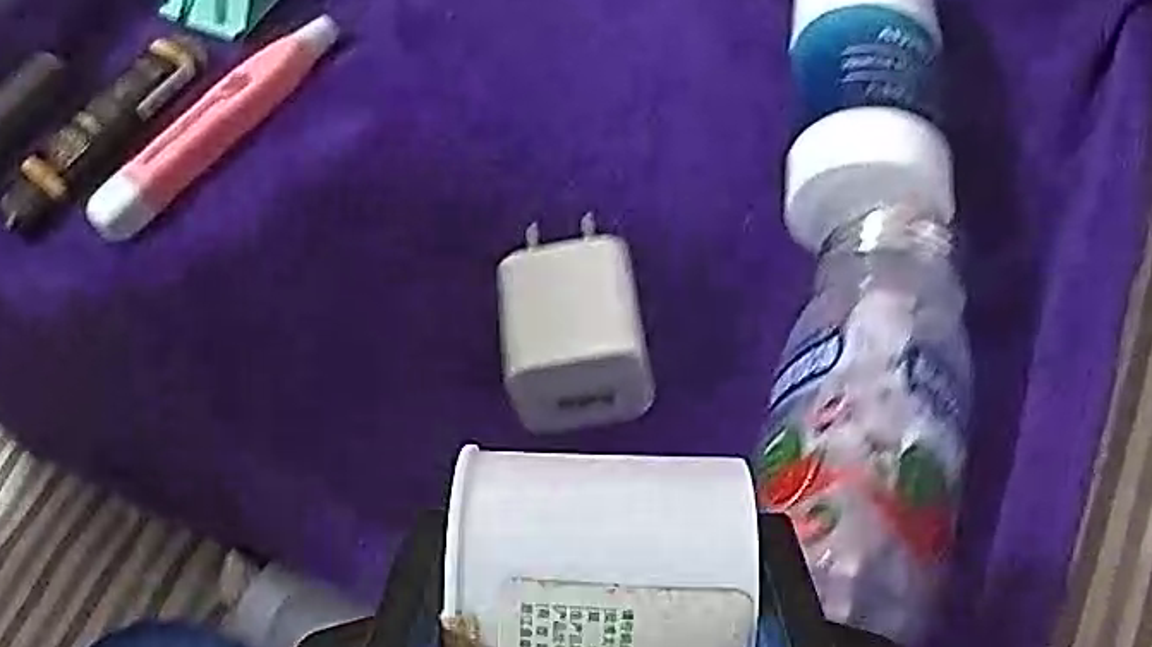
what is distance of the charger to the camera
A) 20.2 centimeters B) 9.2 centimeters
A
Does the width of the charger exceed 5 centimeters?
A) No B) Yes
A
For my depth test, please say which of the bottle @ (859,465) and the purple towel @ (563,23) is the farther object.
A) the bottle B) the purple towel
B
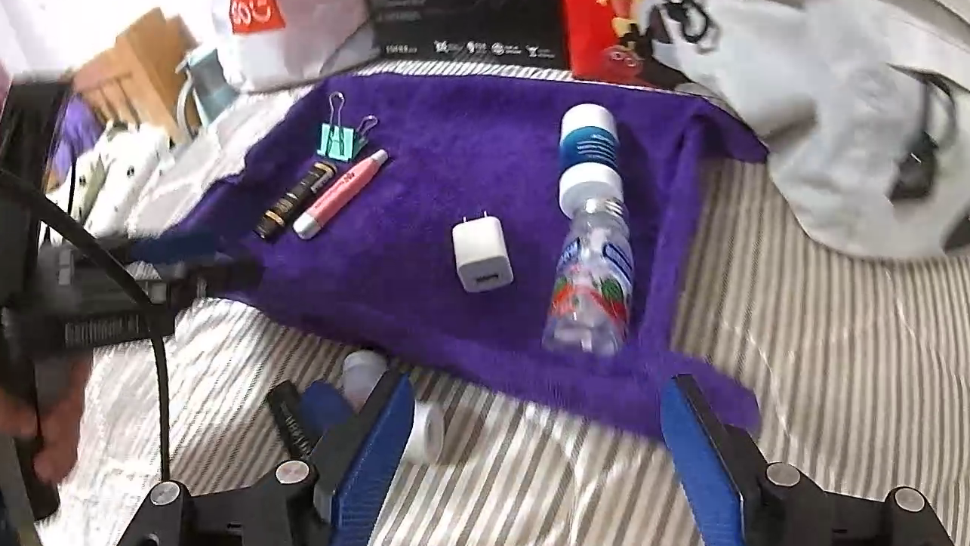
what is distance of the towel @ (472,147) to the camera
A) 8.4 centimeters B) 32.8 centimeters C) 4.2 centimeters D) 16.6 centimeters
B
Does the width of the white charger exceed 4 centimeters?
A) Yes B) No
B
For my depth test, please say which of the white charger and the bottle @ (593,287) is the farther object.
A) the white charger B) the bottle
A
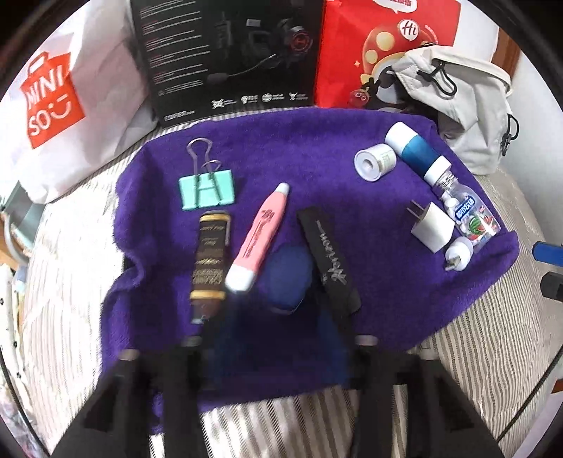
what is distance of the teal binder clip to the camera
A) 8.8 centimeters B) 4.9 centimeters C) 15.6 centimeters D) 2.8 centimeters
C
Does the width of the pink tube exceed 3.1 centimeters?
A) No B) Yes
A
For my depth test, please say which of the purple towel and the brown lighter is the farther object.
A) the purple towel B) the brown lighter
A
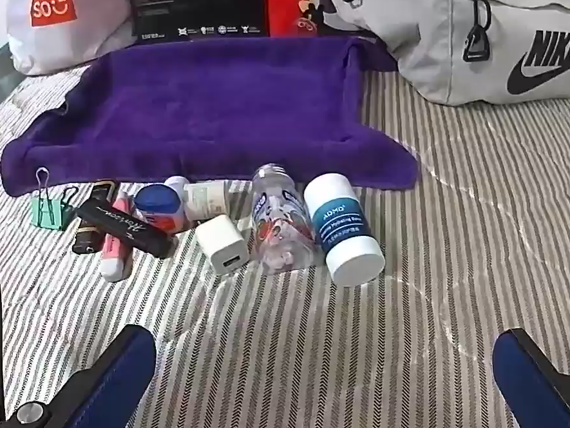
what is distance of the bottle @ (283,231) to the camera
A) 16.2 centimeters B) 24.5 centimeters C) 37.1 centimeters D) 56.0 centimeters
B
